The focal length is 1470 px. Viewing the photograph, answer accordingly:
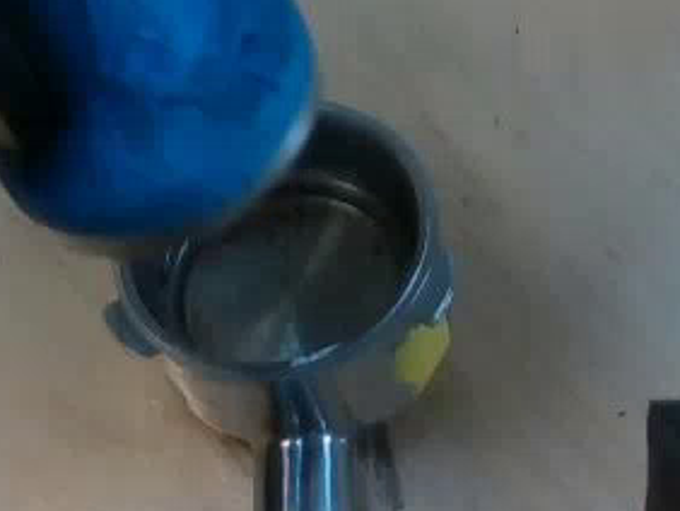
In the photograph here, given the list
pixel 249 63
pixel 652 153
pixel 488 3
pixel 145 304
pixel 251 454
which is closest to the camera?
pixel 249 63

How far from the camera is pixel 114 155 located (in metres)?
0.20

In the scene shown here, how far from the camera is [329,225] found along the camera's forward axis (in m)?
0.29

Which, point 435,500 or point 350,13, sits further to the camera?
point 350,13

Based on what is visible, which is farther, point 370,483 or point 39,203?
point 370,483

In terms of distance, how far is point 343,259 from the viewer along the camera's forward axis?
28.7 cm

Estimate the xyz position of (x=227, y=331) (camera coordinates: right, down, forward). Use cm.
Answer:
(-2.2, 1.5, 28.5)

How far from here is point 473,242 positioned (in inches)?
11.80

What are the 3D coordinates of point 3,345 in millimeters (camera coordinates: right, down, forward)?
(-69, 19, 298)

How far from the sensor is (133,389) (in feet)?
0.96

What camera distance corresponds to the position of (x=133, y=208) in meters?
0.20

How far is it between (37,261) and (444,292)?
9.3cm

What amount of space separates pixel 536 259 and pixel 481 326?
0.061 feet

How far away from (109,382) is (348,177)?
6.3 centimetres

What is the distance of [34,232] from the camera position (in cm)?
31.0

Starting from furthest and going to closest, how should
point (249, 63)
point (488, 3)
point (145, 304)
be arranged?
point (488, 3) > point (145, 304) > point (249, 63)

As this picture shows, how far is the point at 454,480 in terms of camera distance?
277mm

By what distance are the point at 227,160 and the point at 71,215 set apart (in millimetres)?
23

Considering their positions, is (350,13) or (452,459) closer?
(452,459)

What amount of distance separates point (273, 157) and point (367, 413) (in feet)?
0.26

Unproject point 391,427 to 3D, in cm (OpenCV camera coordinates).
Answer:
(1.0, 3.3, 28.3)

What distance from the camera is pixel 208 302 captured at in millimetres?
287
